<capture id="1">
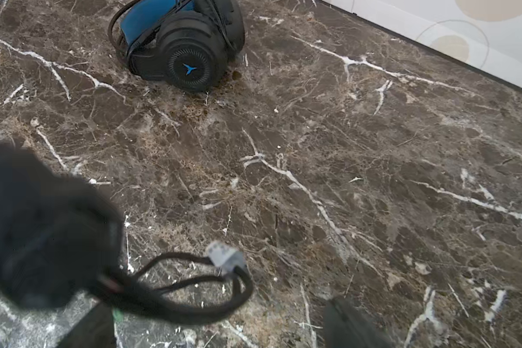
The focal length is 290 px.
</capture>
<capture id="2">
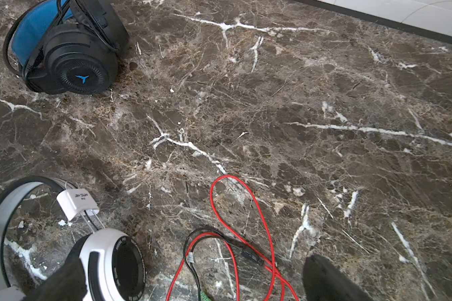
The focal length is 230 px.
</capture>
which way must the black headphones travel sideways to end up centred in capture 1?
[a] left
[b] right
[b]
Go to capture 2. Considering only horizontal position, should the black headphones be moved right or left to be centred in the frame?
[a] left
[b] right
[b]
